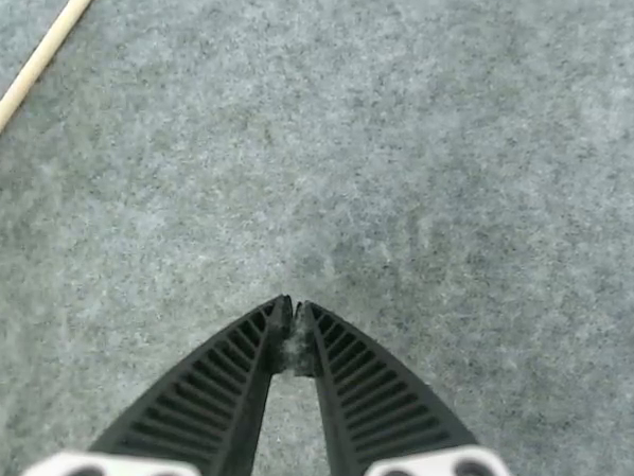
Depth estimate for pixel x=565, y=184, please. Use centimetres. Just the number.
15.9
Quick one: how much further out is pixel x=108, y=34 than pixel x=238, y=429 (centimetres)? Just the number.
10.8
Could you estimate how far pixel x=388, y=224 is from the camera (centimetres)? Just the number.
16.4
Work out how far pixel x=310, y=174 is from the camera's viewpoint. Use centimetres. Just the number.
17.2
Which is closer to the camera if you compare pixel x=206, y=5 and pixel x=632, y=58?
pixel x=632, y=58
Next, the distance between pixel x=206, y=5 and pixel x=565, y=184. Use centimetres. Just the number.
15.2
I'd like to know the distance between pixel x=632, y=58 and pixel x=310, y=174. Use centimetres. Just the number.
12.0
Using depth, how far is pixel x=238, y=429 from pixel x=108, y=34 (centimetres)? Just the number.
17.4
